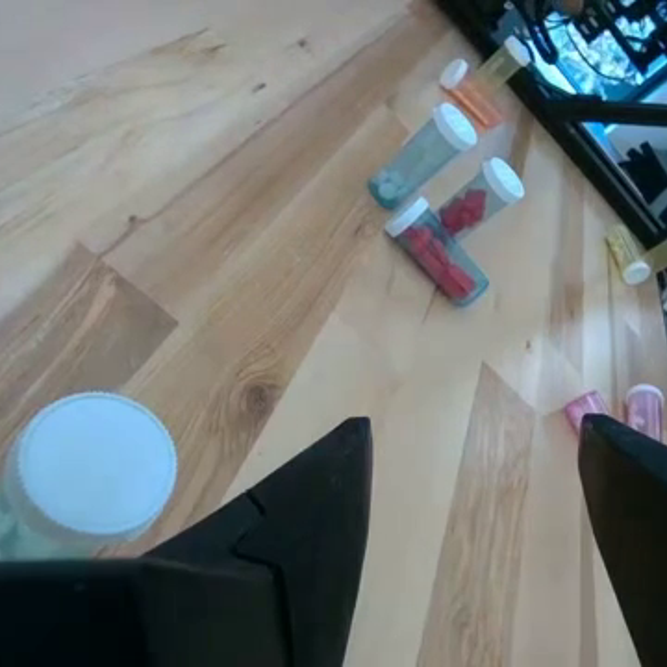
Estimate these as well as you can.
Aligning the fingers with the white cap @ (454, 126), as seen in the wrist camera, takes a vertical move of 0.053 m up.
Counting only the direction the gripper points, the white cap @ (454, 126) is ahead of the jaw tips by 0.228 m.
